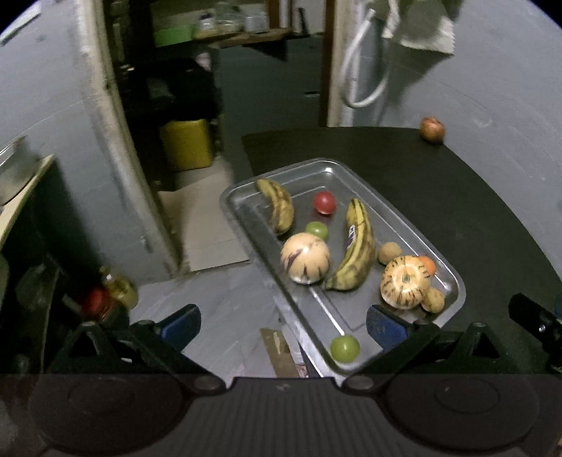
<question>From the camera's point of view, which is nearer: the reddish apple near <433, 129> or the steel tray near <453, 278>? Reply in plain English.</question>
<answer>The steel tray is closer to the camera.</answer>
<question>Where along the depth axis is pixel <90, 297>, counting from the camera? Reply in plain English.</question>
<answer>It's 83.3 cm away.</answer>
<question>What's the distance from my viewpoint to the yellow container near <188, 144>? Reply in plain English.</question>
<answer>Around 155.6 cm.</answer>
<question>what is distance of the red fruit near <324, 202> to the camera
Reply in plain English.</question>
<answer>That's 33.7 cm.</answer>
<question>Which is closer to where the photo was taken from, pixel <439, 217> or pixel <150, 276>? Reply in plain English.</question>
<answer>I'd say pixel <439, 217>.</answer>
